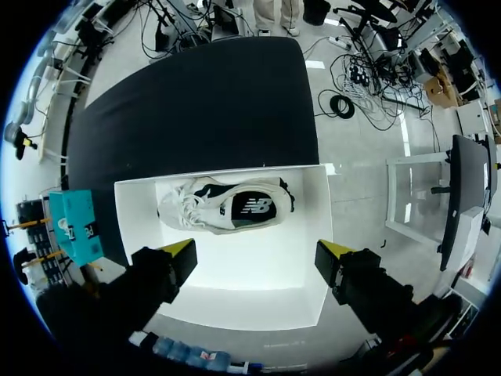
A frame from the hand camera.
Operator: gripper aperture needed for the shoe at <206, 204>? No need to be exact.
Robot: 9 centimeters.
